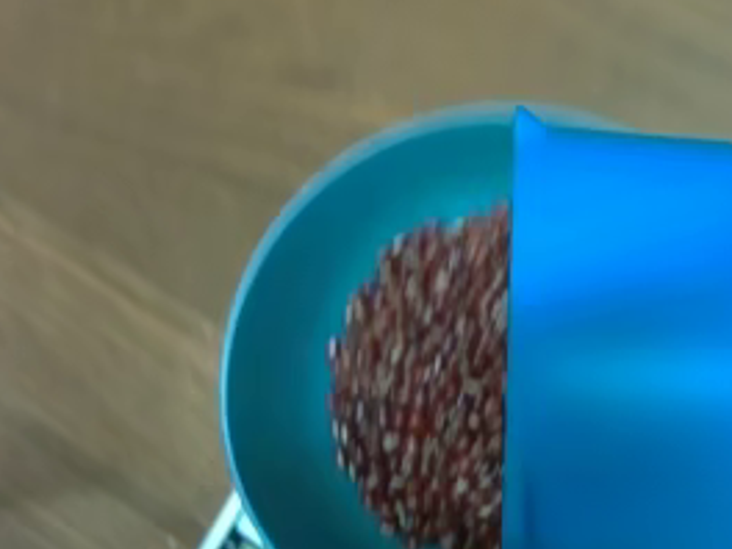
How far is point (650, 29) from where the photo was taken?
1.242 feet

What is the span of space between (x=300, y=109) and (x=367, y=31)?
0.149 ft

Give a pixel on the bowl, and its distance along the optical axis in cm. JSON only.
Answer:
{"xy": [275, 345], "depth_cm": 30.1}

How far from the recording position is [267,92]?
16.30 inches

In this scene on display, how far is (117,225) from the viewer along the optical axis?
417 millimetres

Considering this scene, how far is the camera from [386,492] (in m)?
0.303

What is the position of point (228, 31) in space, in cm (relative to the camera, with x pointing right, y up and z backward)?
(-5.8, 10.8, -42.4)

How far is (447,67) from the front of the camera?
39.6 centimetres

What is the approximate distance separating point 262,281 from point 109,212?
153 mm

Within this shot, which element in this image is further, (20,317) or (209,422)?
(20,317)

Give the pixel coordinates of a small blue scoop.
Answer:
[686, 397]

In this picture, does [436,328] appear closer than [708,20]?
Yes

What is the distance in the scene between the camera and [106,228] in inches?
16.46

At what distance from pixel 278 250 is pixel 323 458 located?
7.0cm

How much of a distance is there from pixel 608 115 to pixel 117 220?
21.7cm

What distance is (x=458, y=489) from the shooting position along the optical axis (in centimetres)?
30.3

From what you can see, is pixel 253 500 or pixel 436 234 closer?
pixel 253 500

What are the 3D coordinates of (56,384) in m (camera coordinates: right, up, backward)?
(-0.127, -0.047, -0.409)

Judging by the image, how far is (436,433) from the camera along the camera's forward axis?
1.009 ft
